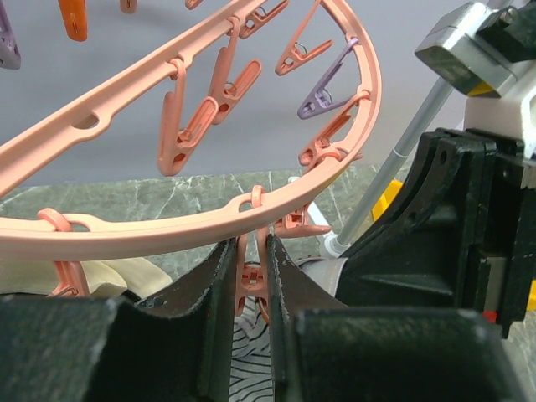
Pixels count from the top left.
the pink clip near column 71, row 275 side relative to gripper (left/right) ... left
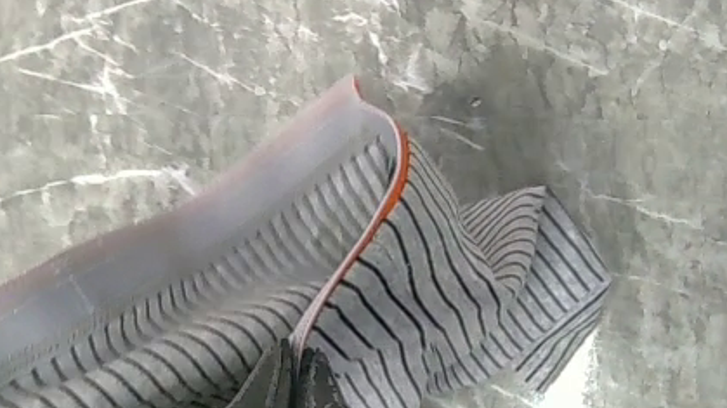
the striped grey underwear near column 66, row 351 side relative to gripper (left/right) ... left
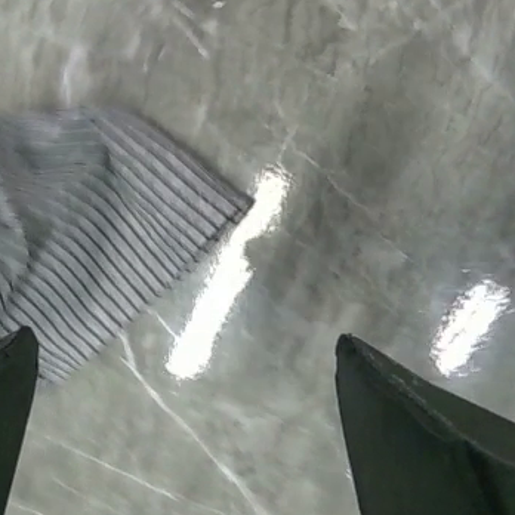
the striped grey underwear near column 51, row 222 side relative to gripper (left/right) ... left
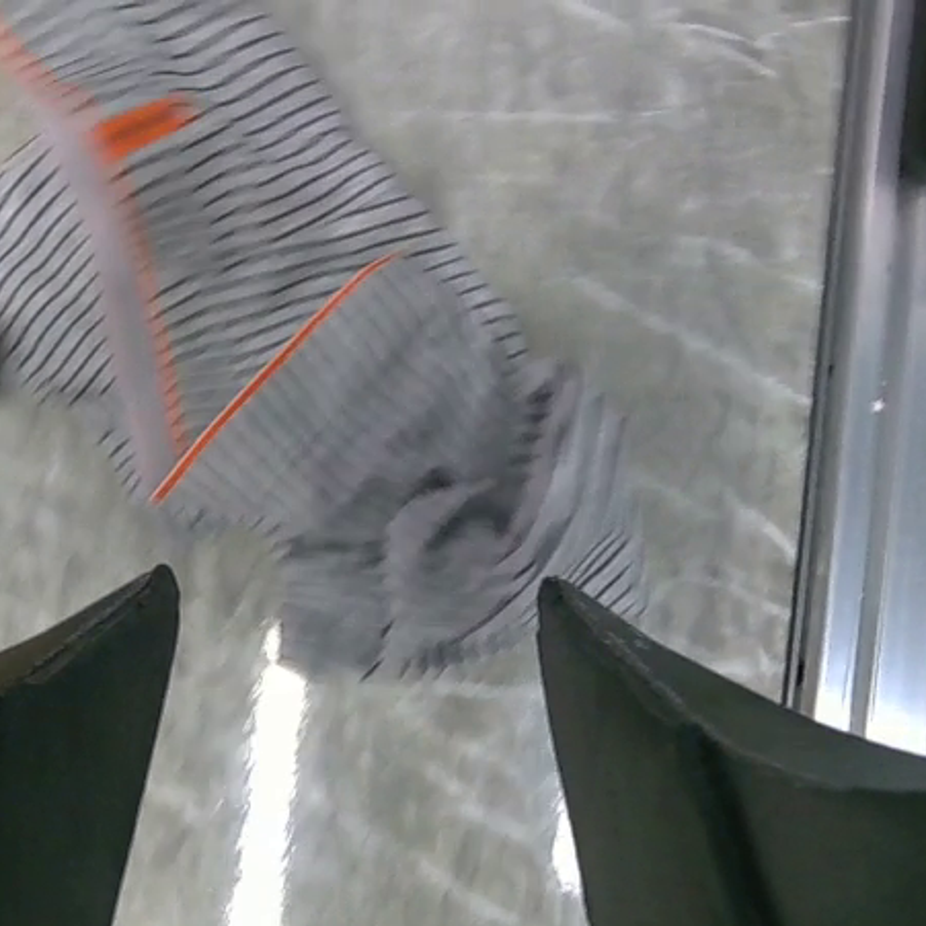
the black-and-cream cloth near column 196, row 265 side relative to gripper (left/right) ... left
